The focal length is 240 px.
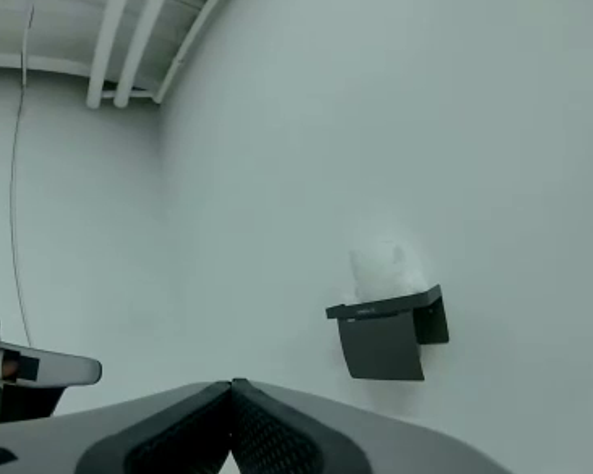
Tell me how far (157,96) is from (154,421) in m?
1.763

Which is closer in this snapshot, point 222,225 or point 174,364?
point 222,225

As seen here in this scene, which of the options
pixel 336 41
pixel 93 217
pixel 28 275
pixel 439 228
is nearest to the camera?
pixel 439 228

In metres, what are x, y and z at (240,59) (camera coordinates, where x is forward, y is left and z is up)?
(0.827, 0.180, 0.692)

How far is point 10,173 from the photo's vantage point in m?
0.694

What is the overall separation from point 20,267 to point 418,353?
1410mm

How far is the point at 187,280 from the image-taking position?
1.028 metres

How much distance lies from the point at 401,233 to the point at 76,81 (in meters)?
2.059

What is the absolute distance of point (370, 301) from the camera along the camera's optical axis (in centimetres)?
38.1

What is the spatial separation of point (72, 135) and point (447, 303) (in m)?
1.786

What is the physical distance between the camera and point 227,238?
82.4 centimetres

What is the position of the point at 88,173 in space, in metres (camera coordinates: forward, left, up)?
(1.009, 1.099, 0.377)

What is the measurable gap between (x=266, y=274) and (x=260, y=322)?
0.149 metres

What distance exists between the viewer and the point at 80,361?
0.465 ft

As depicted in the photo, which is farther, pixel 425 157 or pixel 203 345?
pixel 203 345

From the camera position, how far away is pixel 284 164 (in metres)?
0.661

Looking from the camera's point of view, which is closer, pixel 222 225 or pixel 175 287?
pixel 222 225

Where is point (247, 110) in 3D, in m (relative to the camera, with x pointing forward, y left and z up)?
(0.785, 0.152, 0.435)

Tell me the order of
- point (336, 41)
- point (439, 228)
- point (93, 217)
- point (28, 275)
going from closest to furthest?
point (439, 228) < point (336, 41) < point (28, 275) < point (93, 217)

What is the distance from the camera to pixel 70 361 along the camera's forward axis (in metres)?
0.133

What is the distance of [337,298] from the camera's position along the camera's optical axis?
533 millimetres

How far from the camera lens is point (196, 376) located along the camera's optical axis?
3.068ft

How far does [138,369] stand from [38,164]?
1213 millimetres
